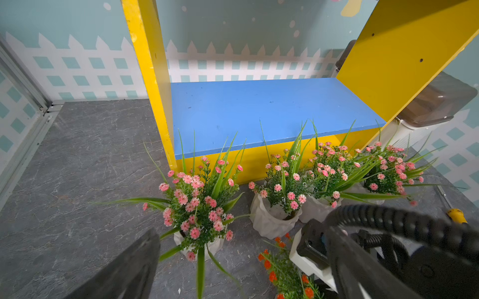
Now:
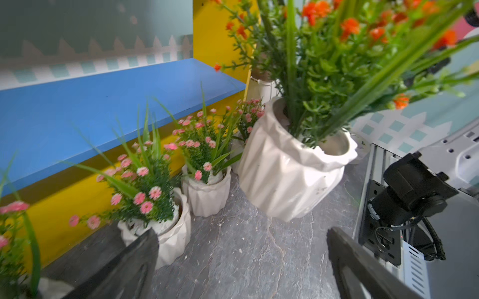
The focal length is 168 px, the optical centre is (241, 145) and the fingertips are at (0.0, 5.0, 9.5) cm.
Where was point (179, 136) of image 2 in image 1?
[316, 156]
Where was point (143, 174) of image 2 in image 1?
[296, 179]
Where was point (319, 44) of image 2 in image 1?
out of view
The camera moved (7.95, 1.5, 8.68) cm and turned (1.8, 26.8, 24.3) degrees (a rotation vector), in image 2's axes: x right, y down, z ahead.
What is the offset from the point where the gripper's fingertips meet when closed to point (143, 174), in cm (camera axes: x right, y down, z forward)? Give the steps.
In image 1: (296, 179)
Lens distortion: small
Corrected for the turn = (296, 179) rotated by (-1.8, -26.8, -24.3) degrees = (227, 174)
Parallax in x = 227 - 143 = 84 px
Pixels from centre = 227 - 241 = -14 px
Depth = (focal length * move right - pixels from centre * move ahead) / parallax = (168 * 7.95 - (-14) * 8.68) / 84 = (1335.6 - (-121.52)) / 84 = 1457.12 / 84 = 17.3 cm
Right of the camera ≈ -10.2 cm
Down from the camera ≈ 2.9 cm
Offset = (right, down, depth) - fingertips = (-10.2, 2.9, 17.3) - (0.0, 5.0, 9.5) = (-10.2, -2.1, 7.8) cm
Would closing now pinch that exact spot? no
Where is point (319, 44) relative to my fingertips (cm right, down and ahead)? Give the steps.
In image 1: out of view, so can't triangulate
Depth by eye ≈ 8.8 cm
Right of the camera ≈ 4.1 cm
Down from the camera ≈ -5.0 cm
Offset = (right, down, depth) - fingertips = (4.1, -5.0, 8.8) - (0.0, 5.0, 9.5) = (4.1, -10.0, -0.7) cm
Would closing now pinch that exact spot? no
